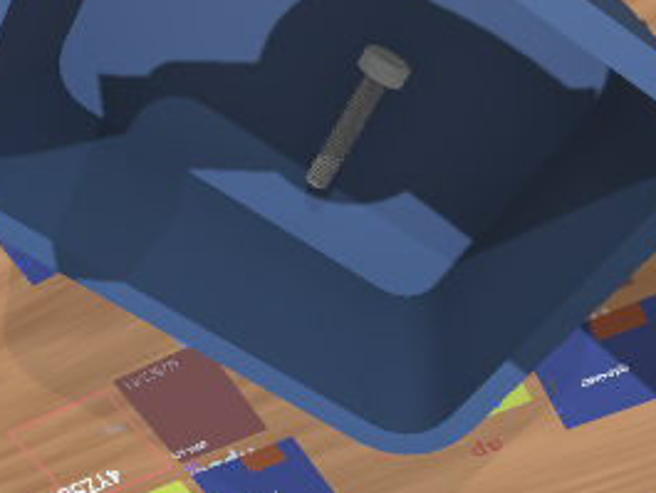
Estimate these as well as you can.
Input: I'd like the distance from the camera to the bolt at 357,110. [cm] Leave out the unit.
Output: 27.0
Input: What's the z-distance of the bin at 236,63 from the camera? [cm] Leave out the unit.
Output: 27.7
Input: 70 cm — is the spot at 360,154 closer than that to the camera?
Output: Yep
